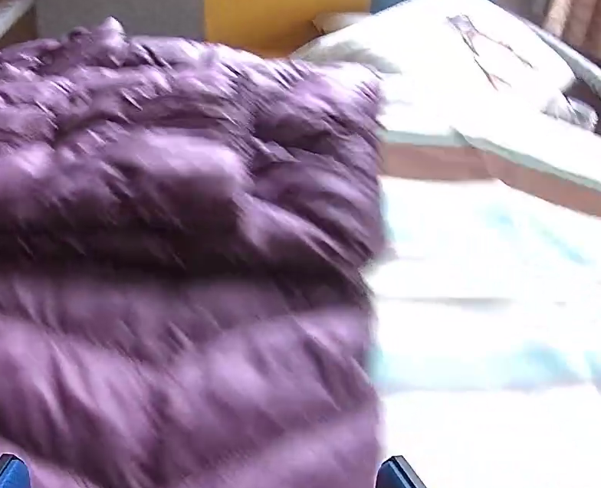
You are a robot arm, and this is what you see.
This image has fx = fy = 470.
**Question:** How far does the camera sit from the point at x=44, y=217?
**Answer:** Roughly 17.5 centimeters

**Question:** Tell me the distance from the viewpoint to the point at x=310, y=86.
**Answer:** Roughly 26.5 centimeters

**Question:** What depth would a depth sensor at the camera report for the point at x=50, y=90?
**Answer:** Roughly 23.5 centimeters

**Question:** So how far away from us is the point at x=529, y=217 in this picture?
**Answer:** Roughly 27.6 centimeters

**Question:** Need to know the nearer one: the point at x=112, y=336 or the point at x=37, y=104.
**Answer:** The point at x=112, y=336

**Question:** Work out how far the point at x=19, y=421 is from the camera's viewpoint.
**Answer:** Roughly 12.4 centimeters

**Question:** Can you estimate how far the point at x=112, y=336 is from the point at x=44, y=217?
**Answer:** Roughly 6.1 centimeters

